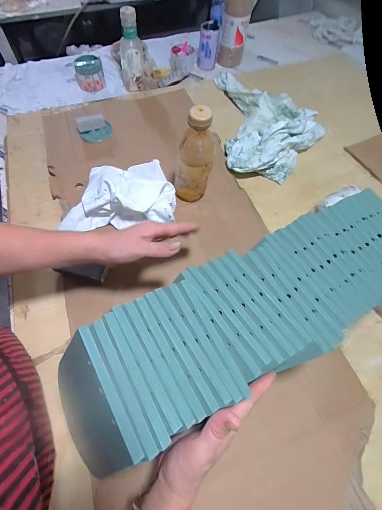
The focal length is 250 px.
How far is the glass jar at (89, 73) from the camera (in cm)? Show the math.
Endpoints: (85, 54), (93, 92)
Real size ~ 12.4 cm
Apparent size = sqrt((93 - 85)**2 + (92 - 54)**2) = 39 px
Depth = focal length * real size / apparent size = 250 * 12.4 / 39 = 79.5 cm
